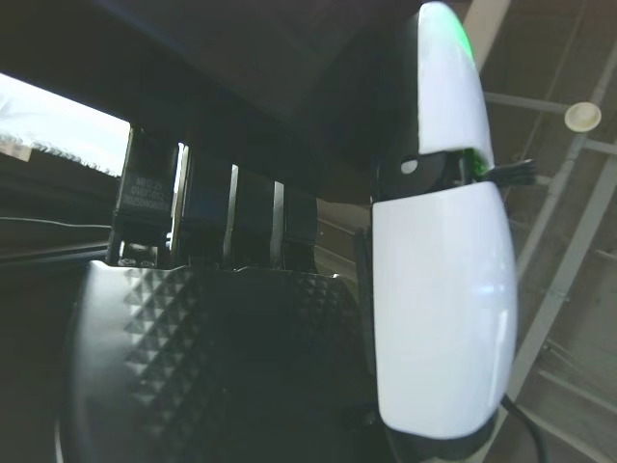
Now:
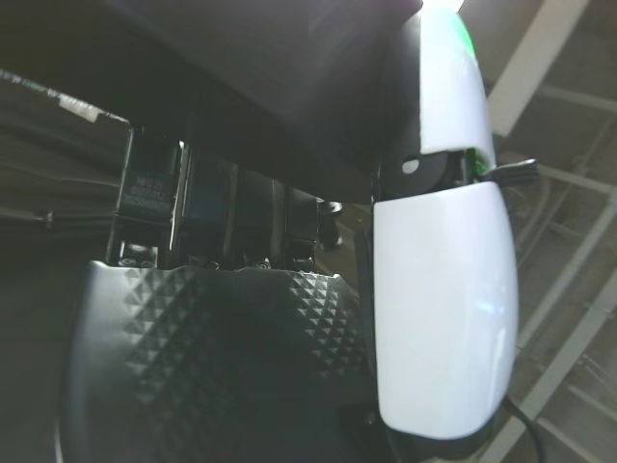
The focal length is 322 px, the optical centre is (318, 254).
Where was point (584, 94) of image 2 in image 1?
[514, 96]
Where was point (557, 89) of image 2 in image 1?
[489, 93]
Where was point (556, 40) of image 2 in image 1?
[482, 48]
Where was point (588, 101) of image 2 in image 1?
[518, 102]
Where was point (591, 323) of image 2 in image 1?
[550, 308]
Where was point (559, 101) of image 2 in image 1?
[493, 104]
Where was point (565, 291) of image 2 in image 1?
[522, 281]
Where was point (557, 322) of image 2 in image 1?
[519, 311]
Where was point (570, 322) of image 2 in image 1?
[531, 310]
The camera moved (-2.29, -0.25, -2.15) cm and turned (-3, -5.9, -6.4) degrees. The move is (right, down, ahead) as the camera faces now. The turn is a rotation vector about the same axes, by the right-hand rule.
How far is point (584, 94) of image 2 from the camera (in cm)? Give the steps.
Match in image 1: (514, 96)
Lens distortion: too large to triangulate
Estimated depth ≈ 187.1 cm
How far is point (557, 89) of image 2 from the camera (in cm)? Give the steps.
Match in image 1: (489, 93)
Lens distortion: too large to triangulate
Estimated depth ≈ 191.6 cm
